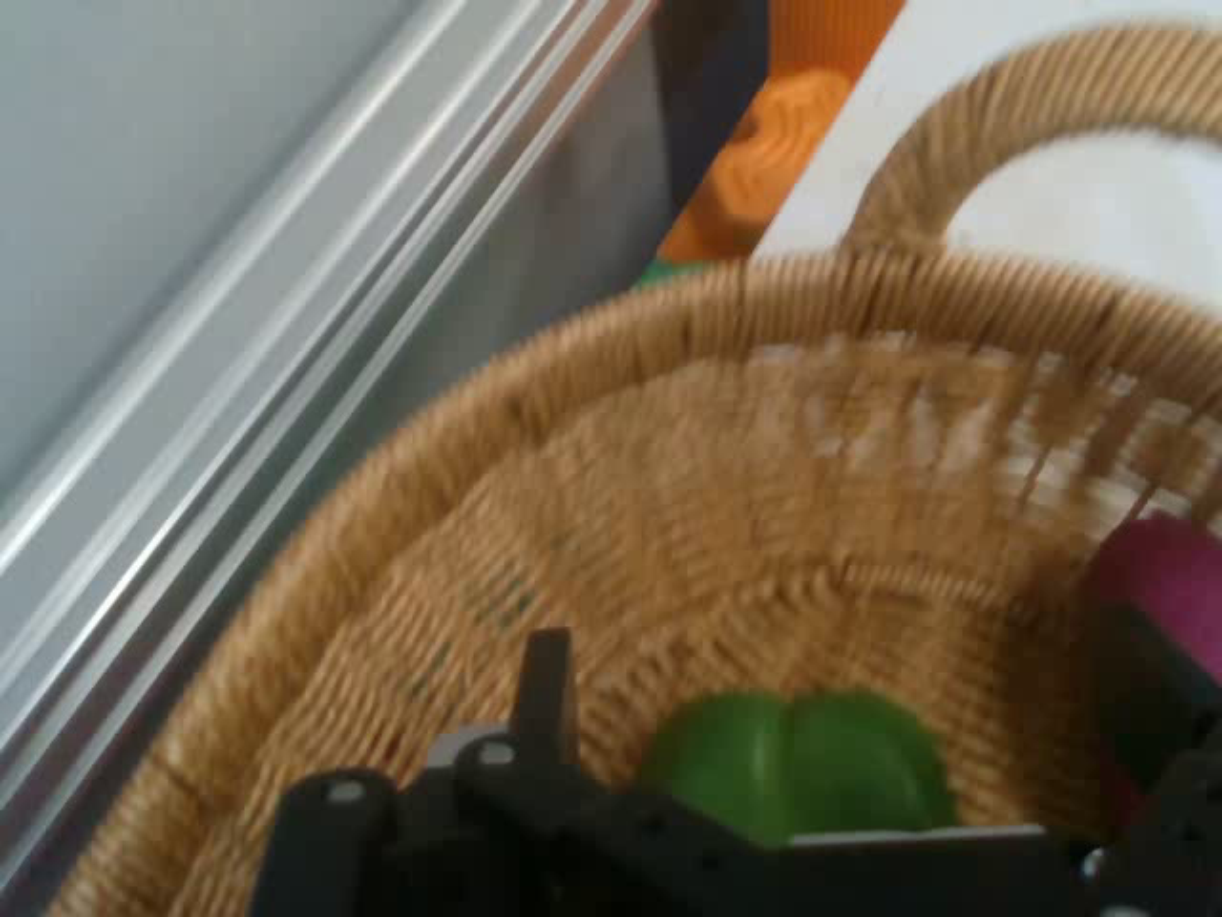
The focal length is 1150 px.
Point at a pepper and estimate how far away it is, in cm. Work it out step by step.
Location: (800, 761)
Endpoints: (636, 770), (943, 766)
Size in the image = √((943 - 636)² + (770 - 766)²) = 307 px
Real size ≈ 5.9 cm
Depth = focal length · real size / size in the image = 1150 · 5.9 / 307 = 22.1 cm
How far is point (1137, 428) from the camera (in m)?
0.255
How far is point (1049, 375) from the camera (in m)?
0.257
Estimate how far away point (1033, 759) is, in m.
0.260
